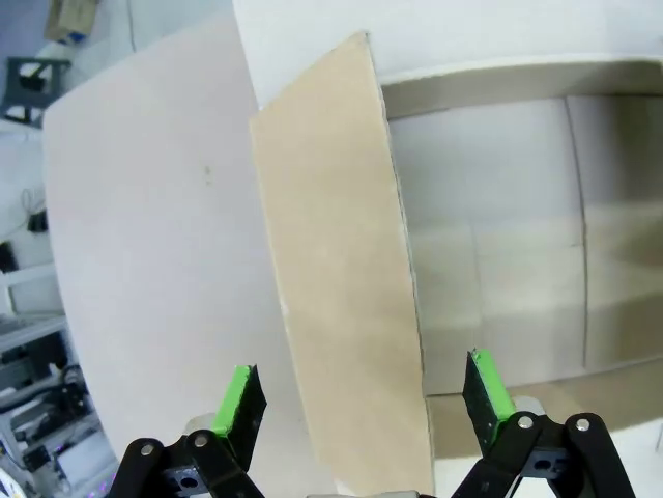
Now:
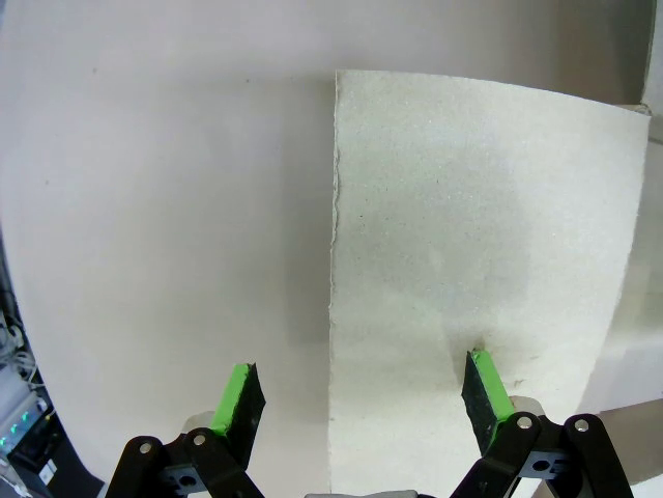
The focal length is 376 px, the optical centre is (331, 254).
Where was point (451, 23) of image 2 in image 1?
[243, 106]
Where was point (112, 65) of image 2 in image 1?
[100, 178]
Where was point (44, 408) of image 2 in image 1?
hidden
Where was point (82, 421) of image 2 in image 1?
[110, 414]
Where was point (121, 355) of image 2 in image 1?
[125, 354]
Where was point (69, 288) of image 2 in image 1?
[95, 313]
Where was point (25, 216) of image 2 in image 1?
[70, 271]
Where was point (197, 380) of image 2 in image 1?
[164, 365]
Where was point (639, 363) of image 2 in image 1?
[519, 331]
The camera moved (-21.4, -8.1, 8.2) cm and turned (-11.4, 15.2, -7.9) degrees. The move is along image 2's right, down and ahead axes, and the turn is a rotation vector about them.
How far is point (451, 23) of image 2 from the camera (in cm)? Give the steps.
Same point in image 1: (243, 106)
Lens distortion: too large to triangulate
Estimated depth ≈ 18.9 cm
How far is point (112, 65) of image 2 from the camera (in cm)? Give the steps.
Same point in image 1: (100, 178)
Lens distortion: too large to triangulate
Estimated depth ≈ 20.7 cm
